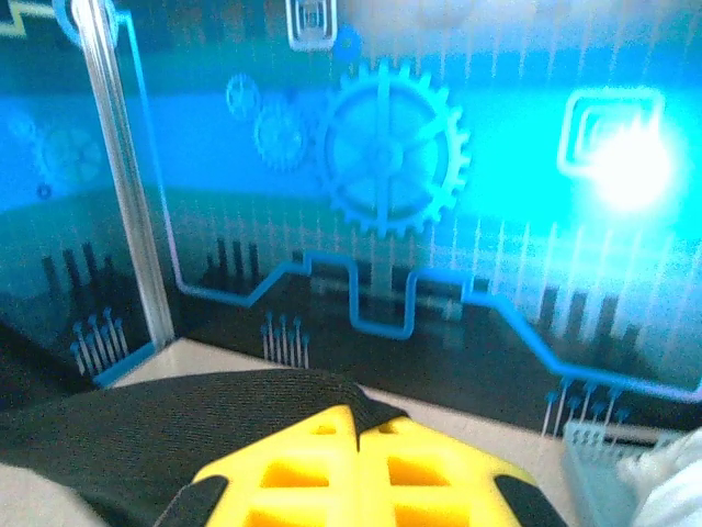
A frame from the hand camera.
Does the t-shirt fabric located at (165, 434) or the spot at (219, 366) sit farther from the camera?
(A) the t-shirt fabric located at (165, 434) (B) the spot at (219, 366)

B

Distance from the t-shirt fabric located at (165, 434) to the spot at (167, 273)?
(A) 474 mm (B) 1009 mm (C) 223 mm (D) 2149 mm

B

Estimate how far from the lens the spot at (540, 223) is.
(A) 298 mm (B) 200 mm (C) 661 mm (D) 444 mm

C

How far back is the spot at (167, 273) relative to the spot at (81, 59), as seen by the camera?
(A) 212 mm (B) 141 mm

A

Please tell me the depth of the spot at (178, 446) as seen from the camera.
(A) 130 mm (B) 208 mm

A

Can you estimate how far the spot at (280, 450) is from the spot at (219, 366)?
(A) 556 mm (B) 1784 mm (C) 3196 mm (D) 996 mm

D

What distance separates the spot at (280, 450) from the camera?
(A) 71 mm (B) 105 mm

A

